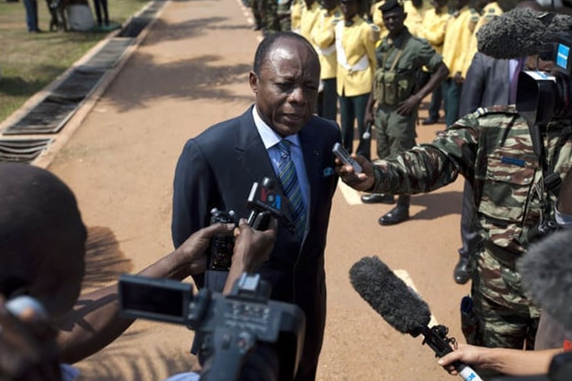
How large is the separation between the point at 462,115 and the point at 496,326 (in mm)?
2651

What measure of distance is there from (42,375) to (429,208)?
17.0 ft

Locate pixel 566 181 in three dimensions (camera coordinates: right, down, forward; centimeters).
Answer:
(101, -3, 198)

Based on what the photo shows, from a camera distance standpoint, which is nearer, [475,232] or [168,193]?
[475,232]

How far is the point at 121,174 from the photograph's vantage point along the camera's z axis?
655 centimetres

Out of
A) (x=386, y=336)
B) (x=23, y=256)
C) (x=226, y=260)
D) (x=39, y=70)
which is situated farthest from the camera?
(x=39, y=70)

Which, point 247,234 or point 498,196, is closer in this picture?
point 247,234

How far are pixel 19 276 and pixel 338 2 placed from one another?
6.74 meters

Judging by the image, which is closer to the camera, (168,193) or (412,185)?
(412,185)

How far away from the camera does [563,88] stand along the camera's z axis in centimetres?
177

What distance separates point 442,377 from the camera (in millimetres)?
3422

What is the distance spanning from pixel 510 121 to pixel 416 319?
0.93m

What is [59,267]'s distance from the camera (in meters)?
1.18

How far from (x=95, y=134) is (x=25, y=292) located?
7.18 meters

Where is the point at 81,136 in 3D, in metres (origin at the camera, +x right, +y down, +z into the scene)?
(-2.85, -0.74, 7.70)

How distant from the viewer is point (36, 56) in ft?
43.8

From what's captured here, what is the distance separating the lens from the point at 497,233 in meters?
2.44

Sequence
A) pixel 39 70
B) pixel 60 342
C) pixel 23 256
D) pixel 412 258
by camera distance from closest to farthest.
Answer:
pixel 23 256, pixel 60 342, pixel 412 258, pixel 39 70

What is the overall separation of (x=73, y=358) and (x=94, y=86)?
964cm

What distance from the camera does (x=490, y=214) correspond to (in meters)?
2.45

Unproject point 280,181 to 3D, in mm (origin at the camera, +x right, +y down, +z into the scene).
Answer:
(-23, -36, 2305)

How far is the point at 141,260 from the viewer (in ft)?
15.6

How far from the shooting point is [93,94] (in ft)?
32.0
